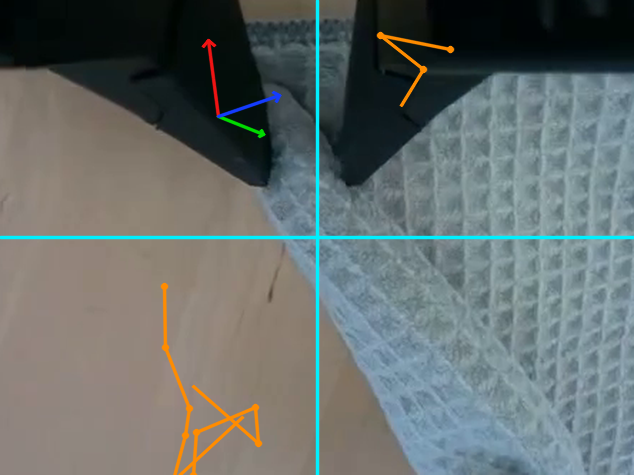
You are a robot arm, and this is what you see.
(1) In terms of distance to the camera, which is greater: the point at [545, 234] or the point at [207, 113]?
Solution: The point at [545, 234]
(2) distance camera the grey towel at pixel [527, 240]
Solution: Approximately 122 millimeters
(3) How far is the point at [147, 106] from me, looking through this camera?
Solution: Approximately 71 millimeters
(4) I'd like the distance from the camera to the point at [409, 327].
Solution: Approximately 109 millimeters
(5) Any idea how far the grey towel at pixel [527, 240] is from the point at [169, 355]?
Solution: Approximately 100 millimeters
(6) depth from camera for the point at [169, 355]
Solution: Approximately 123 millimeters
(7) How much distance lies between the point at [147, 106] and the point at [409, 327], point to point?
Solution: Approximately 73 millimeters
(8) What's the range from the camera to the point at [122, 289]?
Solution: Approximately 117 millimeters
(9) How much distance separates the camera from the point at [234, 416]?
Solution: Approximately 129 millimeters
